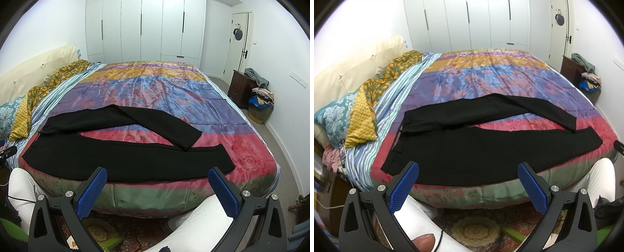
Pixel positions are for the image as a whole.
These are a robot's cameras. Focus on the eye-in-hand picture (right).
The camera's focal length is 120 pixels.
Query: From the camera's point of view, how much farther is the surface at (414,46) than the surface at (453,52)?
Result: about 48.5 cm
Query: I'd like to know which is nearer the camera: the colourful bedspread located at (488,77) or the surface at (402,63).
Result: the colourful bedspread located at (488,77)
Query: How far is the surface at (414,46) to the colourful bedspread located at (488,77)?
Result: about 210.1 cm
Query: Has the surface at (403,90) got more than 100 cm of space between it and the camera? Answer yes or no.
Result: no
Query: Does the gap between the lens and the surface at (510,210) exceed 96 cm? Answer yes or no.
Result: no
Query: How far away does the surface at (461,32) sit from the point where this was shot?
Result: about 170.5 cm
